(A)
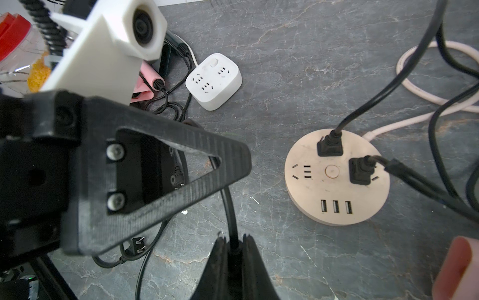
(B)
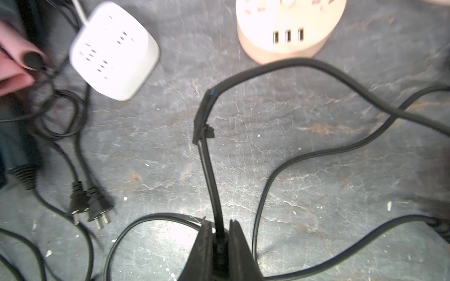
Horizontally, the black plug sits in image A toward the right.
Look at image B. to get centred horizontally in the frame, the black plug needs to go right.
